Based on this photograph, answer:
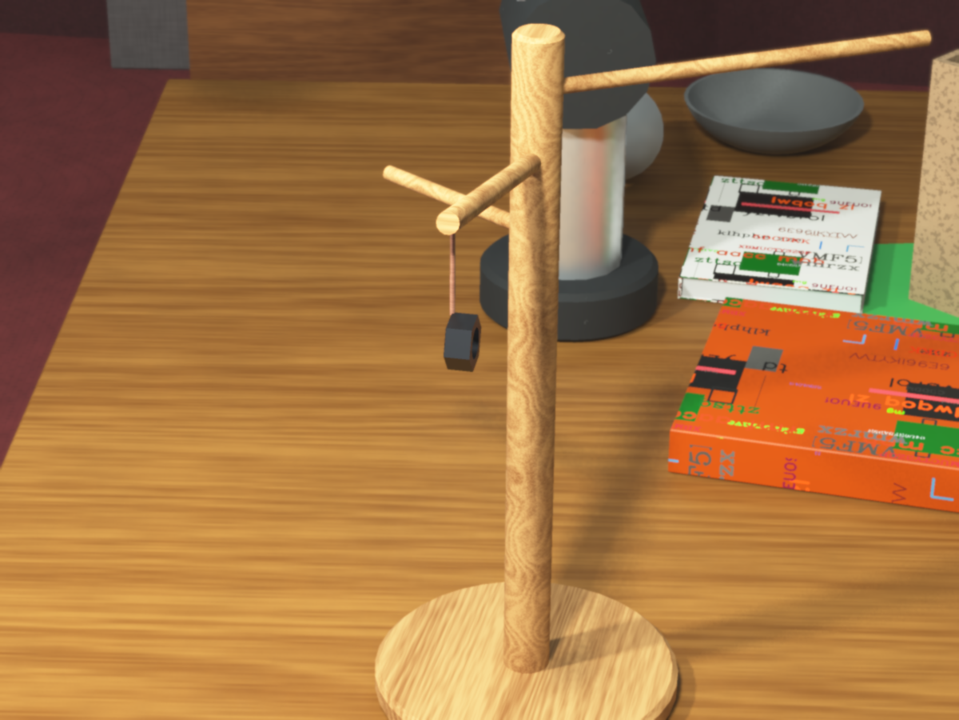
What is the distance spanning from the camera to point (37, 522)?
4.196 feet

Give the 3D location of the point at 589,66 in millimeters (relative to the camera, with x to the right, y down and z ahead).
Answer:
(68, -180, 1404)

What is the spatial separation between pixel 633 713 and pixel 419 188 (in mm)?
272

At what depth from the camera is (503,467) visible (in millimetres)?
1338

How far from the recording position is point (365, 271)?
5.177ft

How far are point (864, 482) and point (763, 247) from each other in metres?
0.313

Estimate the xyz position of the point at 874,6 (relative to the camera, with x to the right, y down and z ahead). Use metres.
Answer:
(0.669, -0.598, 3.863)

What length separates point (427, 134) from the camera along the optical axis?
180.8cm

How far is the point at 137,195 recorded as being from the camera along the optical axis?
66.68 inches

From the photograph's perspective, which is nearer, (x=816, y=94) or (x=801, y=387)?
(x=801, y=387)

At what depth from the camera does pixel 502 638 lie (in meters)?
1.156

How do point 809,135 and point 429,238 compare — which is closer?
point 429,238

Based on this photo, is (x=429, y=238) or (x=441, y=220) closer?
(x=441, y=220)

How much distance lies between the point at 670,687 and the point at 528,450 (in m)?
0.147

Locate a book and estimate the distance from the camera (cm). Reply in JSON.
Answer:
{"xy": [782, 244], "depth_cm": 158.1}

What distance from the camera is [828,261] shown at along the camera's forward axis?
1556mm

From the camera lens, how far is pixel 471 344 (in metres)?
0.869

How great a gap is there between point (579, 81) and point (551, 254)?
0.080 m
